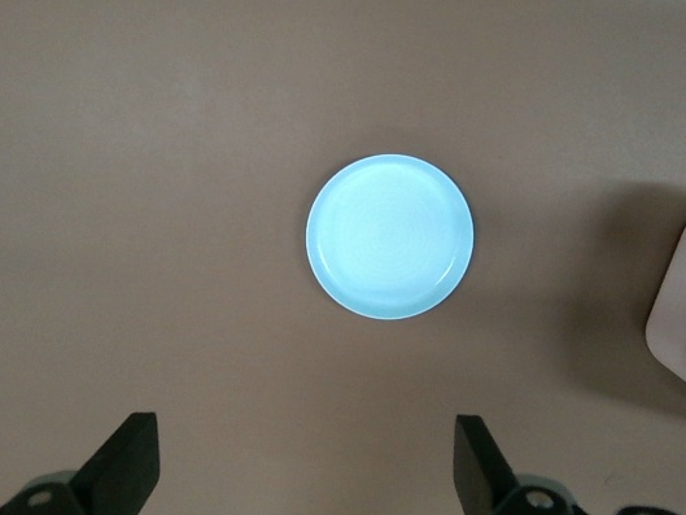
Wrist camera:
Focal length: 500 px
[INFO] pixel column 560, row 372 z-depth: 60.5 cm.
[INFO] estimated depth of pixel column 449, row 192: 55.6 cm.
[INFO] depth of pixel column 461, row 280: 58.8 cm.
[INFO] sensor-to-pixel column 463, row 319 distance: 59.6 cm.
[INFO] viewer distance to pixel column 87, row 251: 59.1 cm.
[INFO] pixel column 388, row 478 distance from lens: 63.3 cm.
